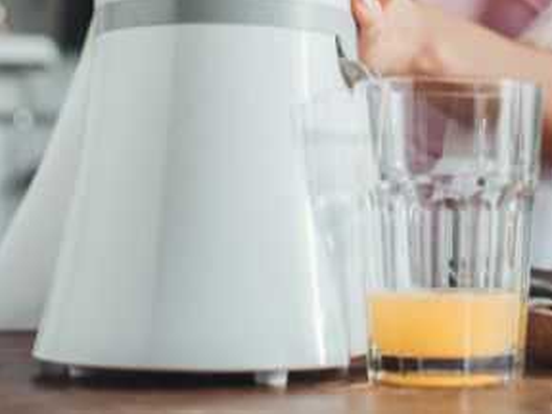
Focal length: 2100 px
* **range to the white citrus juicer:** 1.01 m
* **depth to the drinking glass:** 1.02 m
* **camera-to-point x=234, y=2 distance:** 1.02 m
* **point x=198, y=223 z distance from camera:** 1.00 m
* **depth reading for point x=301, y=138:** 1.03 m
* **point x=276, y=92 camera depth:** 1.03 m
